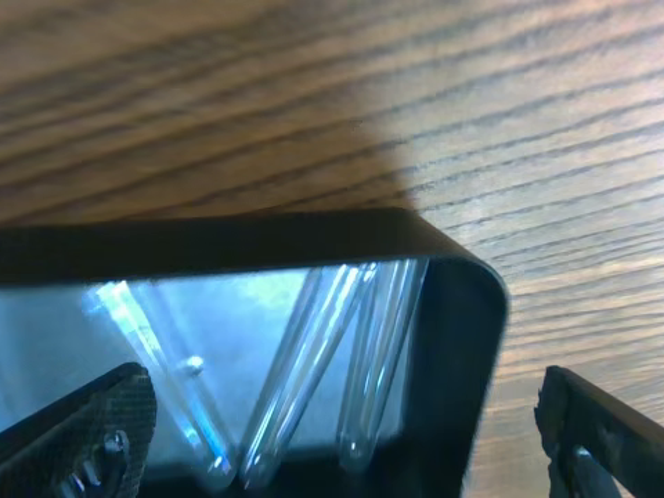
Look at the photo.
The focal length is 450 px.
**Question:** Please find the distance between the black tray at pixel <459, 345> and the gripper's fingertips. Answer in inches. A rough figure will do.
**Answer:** 2in

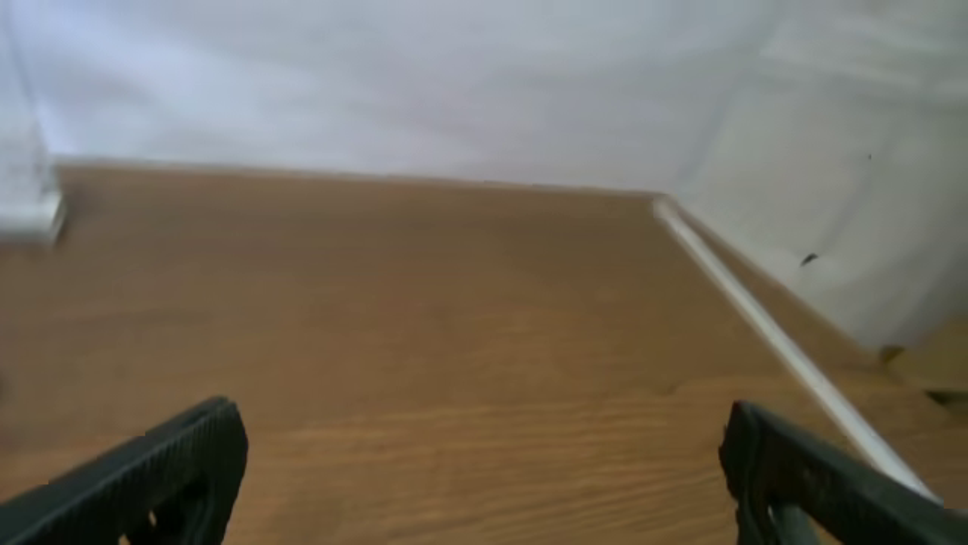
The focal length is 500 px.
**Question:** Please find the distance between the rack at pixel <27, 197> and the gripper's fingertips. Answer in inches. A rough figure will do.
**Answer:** 17in

